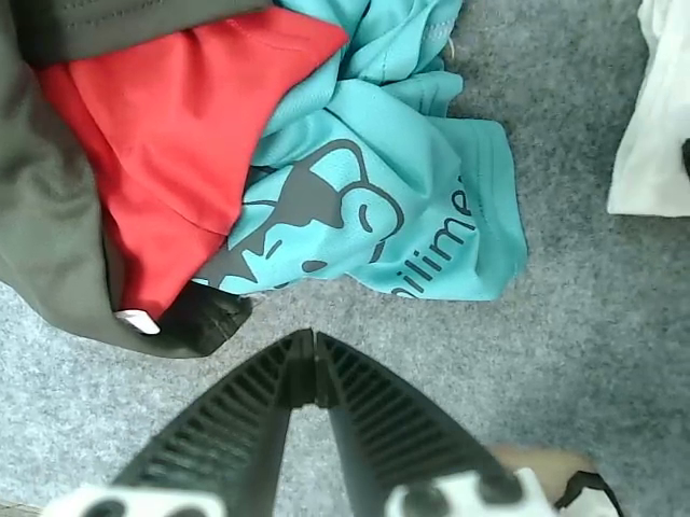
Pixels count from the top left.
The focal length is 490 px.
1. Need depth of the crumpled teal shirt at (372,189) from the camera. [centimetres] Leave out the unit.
17.8
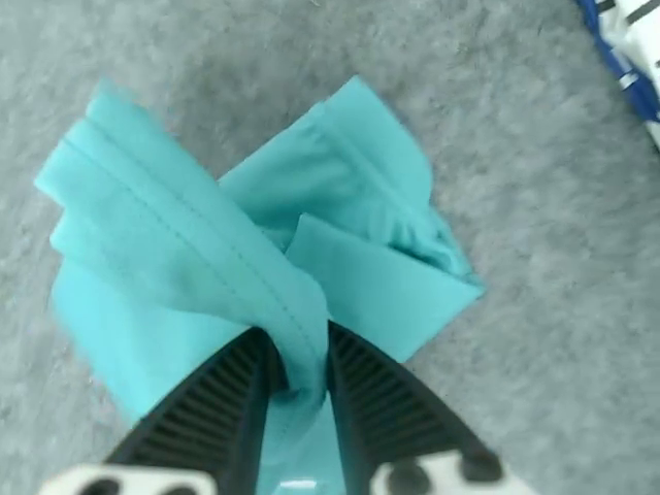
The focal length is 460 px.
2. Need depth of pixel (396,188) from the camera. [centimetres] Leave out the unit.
19.5
